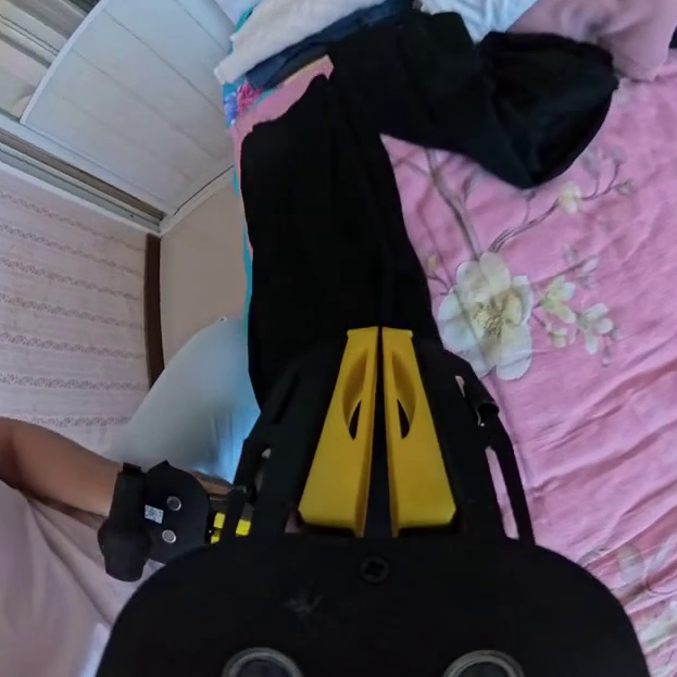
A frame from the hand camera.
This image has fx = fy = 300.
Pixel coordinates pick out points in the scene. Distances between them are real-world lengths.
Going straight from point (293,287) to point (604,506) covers 34 centimeters.
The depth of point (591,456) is 17 centimeters.
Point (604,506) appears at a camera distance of 16 centimeters.
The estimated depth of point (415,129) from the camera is 24 centimeters.
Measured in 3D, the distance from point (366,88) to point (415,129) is 8 centimeters.
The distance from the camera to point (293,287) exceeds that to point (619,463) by 13 centimeters.
